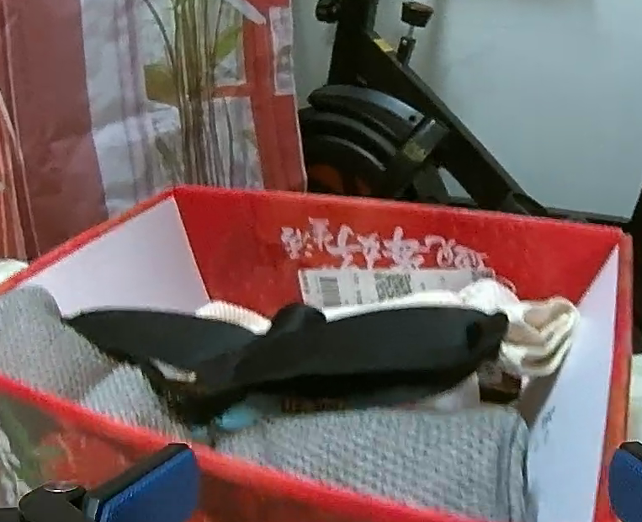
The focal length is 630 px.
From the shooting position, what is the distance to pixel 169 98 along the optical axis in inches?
33.40

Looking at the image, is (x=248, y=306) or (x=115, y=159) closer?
(x=248, y=306)

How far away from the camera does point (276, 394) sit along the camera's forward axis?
24.1 cm

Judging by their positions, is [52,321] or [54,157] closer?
[52,321]

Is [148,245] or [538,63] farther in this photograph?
[538,63]

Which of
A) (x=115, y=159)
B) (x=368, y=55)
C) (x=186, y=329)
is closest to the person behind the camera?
(x=186, y=329)

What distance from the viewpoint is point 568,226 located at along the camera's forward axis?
32.4 centimetres

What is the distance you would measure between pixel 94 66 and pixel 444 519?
742 mm

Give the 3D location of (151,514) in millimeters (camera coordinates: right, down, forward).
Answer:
(-32, 46, 106)

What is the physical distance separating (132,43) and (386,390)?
2.298 ft

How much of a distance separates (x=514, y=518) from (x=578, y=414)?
0.065 metres

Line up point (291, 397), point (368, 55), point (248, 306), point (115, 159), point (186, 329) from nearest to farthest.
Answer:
1. point (291, 397)
2. point (186, 329)
3. point (248, 306)
4. point (115, 159)
5. point (368, 55)

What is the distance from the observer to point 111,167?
2.620ft

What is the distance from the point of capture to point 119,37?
756 millimetres

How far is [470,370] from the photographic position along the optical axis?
0.741ft

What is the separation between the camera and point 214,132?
92.7 cm

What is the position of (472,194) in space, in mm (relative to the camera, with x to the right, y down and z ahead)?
(255, -115, 1042)

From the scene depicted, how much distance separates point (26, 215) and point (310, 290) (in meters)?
0.469

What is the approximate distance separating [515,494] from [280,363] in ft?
0.338

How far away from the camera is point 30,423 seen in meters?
0.221

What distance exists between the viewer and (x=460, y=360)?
8.81 inches

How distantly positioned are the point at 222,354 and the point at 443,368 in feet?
0.309

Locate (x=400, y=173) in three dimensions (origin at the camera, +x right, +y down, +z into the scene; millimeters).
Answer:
(135, -150, 1070)
